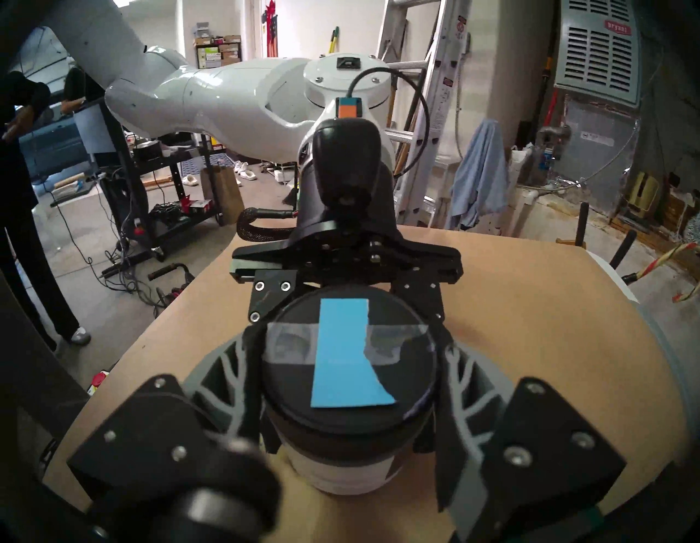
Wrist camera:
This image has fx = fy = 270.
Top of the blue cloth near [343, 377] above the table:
3.4 inches
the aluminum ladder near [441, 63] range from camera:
35.9 inches
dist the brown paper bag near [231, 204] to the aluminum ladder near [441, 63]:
71.0 inches
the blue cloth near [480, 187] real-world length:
16.3 inches
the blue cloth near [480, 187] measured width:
8.0 inches
